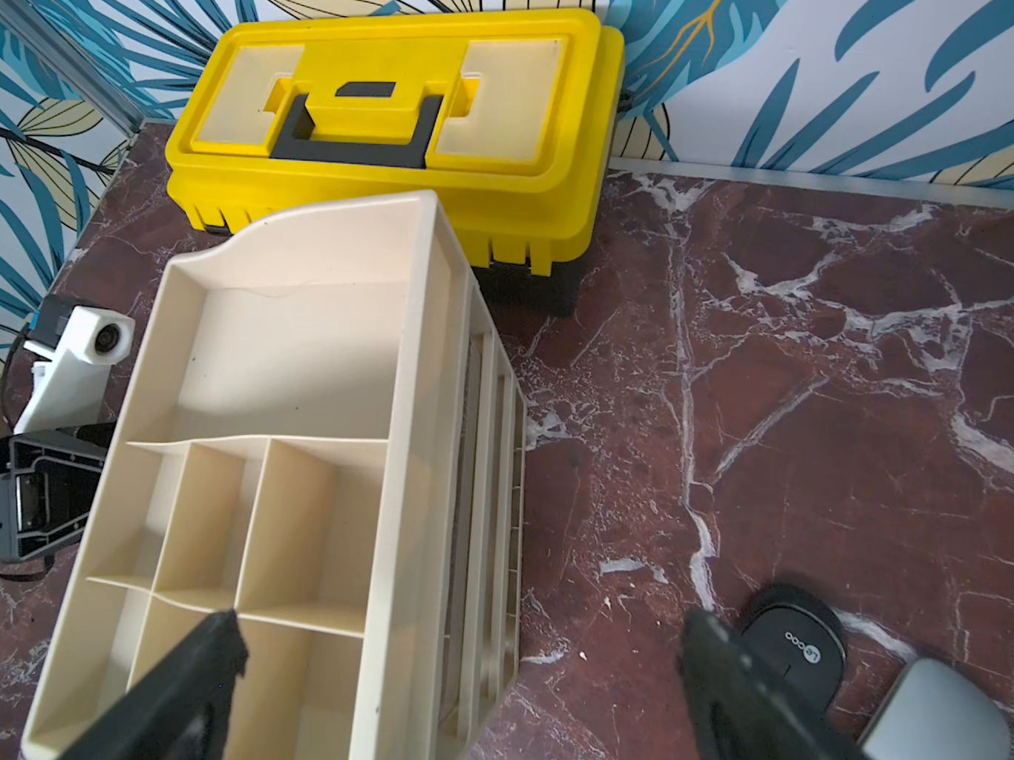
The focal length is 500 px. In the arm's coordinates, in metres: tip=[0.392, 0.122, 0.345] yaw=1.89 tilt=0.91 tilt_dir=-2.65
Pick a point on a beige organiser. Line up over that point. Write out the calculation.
Beige organiser: at (312, 489)
Where the gripper would land: (551, 607)
Error right in the image ≈ -0.081 m
Error up in the image ≈ 0.044 m
Image right, in the arm's axes = (cos(yaw), sin(yaw)) = (cos(1.89), sin(1.89)) = (-0.314, 0.949)
Image up, in the arm's axes = (-sin(yaw), cos(yaw)) = (-0.949, -0.314)
Move = error right × image right + error up × image up = -0.081 × (-0.314, 0.949) + 0.044 × (-0.949, -0.314) = (-0.016, -0.091) m
Goal = tip + move = (0.392, 0.122) + (-0.016, -0.091) = (0.376, 0.031) m
Length of the move = √((-0.016)² + (-0.091)²) = 0.092 m
Lined up to begin with (within 0.02 m)? 0.092 ≥ 0.02, so no
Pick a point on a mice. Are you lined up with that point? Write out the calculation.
Mice: at (936, 739)
Where the gripper would land: (551, 607)
Error right in the image ≈ 0.224 m
Error up in the image ≈ -0.065 m
Image right, in the arm's axes = (cos(yaw), sin(yaw)) = (cos(1.89), sin(1.89)) = (-0.314, 0.949)
Image up, in the arm's axes = (-sin(yaw), cos(yaw)) = (-0.949, -0.314)
Move = error right × image right + error up × image up = 0.224 × (-0.314, 0.949) + (-0.065) × (-0.949, -0.314) = (-0.009, 0.233) m
Goal = tip + move = (0.392, 0.122) + (-0.009, 0.233) = (0.383, 0.355) m
Length of the move = √((-0.009)² + 0.233²) = 0.233 m
Lined up (within 0.02 m)? 0.233 ≥ 0.02, so no
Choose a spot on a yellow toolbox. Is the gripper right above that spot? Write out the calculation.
Yellow toolbox: at (465, 105)
Where the gripper would land: (551, 607)
Error right in the image ≈ -0.028 m
Error up in the image ≈ 0.298 m
Image right, in the arm's axes = (cos(yaw), sin(yaw)) = (cos(1.89), sin(1.89)) = (-0.314, 0.949)
Image up, in the arm's axes = (-sin(yaw), cos(yaw)) = (-0.949, -0.314)
Move = error right × image right + error up × image up = -0.028 × (-0.314, 0.949) + 0.298 × (-0.949, -0.314) = (-0.274, -0.120) m
Goal = tip + move = (0.392, 0.122) + (-0.274, -0.120) = (0.118, 0.002) m
Length of the move = √((-0.274)² + (-0.120)²) = 0.299 m
Lined up (within 0.02 m)? 0.299 ≥ 0.02, so no
